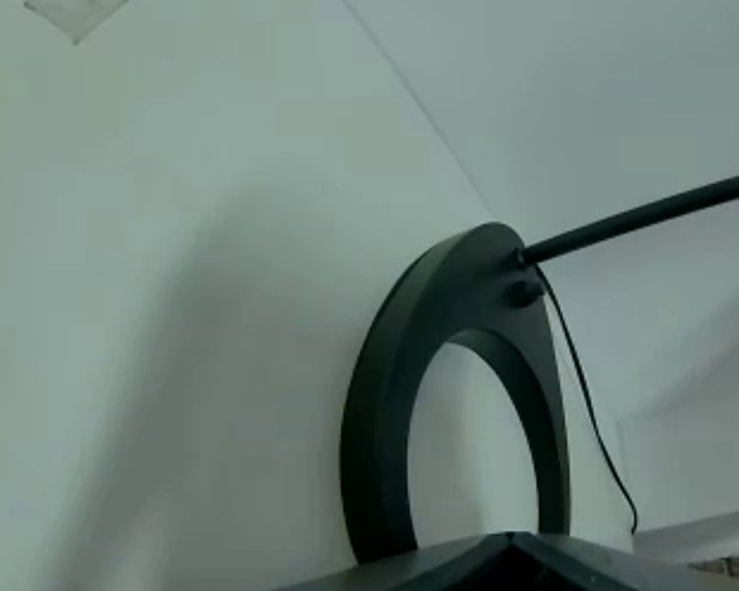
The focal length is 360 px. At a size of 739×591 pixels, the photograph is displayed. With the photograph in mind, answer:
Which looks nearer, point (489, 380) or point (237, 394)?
point (237, 394)

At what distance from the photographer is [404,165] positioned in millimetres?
176

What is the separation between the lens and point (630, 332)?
10.35 inches

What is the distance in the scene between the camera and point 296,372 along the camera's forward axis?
0.096m

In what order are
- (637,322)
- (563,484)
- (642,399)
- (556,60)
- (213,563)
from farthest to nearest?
1. (642,399)
2. (637,322)
3. (556,60)
4. (563,484)
5. (213,563)

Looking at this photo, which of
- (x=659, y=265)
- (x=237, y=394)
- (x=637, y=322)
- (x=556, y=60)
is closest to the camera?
(x=237, y=394)

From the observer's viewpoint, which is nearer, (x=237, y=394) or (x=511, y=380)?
(x=237, y=394)

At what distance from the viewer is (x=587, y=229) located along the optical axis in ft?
0.486

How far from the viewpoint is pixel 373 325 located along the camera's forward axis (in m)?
0.120

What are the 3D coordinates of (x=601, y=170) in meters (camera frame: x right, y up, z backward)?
(0.142, 0.088, -0.197)

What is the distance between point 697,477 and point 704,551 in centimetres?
16.6

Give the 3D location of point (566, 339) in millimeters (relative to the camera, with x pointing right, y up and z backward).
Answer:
(150, -31, -248)

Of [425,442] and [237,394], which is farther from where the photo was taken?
[425,442]

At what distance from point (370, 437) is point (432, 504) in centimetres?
4.2

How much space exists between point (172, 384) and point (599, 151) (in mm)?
241

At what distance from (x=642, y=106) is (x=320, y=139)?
181mm

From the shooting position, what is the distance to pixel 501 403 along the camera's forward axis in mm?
160

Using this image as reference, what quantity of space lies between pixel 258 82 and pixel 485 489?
17.4cm

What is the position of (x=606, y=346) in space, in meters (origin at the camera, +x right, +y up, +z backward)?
(0.217, -0.043, -0.281)

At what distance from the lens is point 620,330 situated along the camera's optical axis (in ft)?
0.868

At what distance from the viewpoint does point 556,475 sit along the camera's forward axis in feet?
0.499

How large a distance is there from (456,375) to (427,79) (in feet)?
0.570

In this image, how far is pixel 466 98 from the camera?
20.5cm
